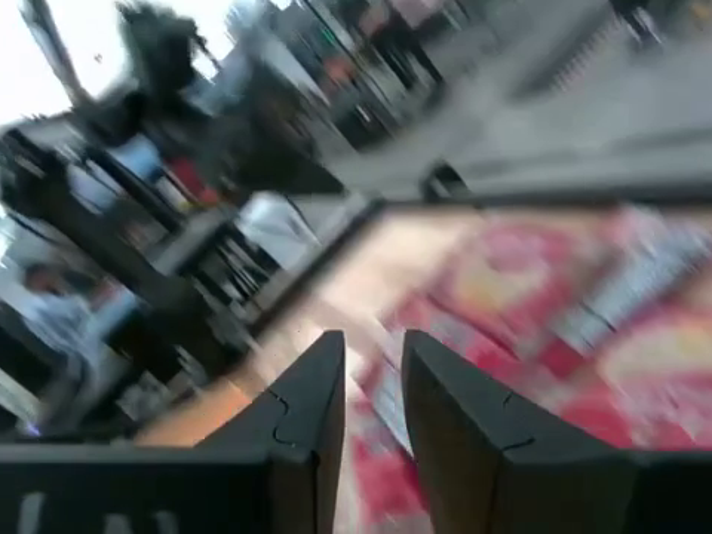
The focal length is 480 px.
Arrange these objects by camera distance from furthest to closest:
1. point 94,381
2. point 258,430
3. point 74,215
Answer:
1. point 94,381
2. point 74,215
3. point 258,430

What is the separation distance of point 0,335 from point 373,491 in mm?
1362

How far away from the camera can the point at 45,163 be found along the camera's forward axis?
592mm

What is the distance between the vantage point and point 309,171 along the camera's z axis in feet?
1.432

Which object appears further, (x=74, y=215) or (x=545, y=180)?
(x=74, y=215)

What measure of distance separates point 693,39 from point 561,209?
7.648 ft

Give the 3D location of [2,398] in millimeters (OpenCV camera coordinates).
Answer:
(-1736, 644, 2231)

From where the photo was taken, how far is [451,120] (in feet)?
10.321

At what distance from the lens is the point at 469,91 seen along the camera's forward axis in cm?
328.1

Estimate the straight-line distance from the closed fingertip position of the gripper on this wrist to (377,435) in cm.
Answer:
27.9

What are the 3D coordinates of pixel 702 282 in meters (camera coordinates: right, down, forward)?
(0.213, 0.010, 0.305)

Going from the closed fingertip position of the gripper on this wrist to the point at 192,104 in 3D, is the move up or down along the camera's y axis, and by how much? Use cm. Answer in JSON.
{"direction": "up", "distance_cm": 16.7}

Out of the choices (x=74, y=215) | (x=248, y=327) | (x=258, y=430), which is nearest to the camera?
(x=258, y=430)

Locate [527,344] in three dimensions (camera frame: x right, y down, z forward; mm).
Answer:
(119, 54, 341)

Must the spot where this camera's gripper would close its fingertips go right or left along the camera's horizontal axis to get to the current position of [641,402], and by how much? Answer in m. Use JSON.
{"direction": "right", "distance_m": 0.138}

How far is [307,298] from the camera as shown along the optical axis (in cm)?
71.7

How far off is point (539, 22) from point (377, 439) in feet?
11.866

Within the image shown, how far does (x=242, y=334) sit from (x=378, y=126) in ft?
9.932

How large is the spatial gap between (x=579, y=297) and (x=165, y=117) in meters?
0.382

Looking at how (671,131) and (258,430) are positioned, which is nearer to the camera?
(258,430)

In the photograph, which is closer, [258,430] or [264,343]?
[258,430]

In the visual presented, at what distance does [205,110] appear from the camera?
0.433 meters

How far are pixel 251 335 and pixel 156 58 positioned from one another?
46.0cm

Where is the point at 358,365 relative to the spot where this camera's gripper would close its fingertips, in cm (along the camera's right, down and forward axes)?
(-0.3, 7.9, 36.9)

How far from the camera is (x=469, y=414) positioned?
0.071 meters

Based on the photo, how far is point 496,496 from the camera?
0.065 metres

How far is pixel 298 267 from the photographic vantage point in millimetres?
801
